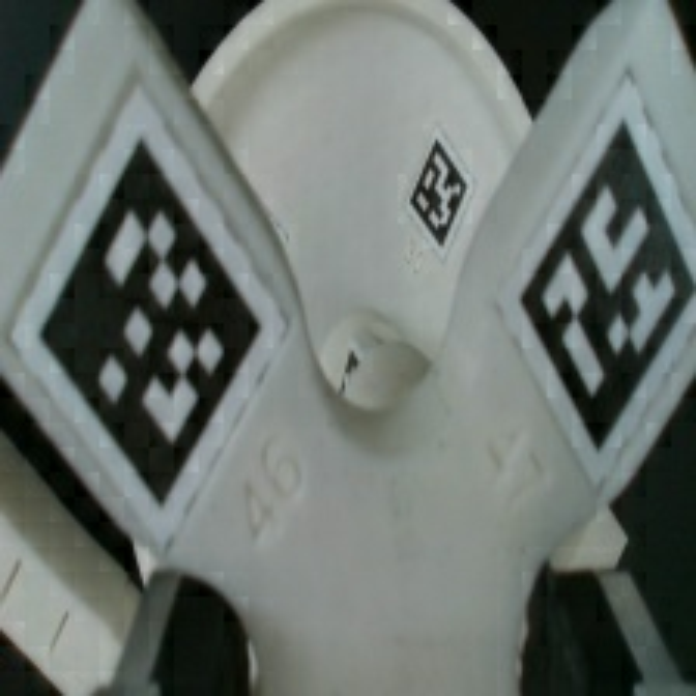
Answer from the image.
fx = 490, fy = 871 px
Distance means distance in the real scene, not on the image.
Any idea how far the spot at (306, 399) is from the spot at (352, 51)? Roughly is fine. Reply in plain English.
I get 163 mm.

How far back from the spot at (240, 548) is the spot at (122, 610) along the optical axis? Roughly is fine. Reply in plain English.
That's about 134 mm.

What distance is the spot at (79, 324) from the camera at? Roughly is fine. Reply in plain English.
Somewhere near 61 mm.

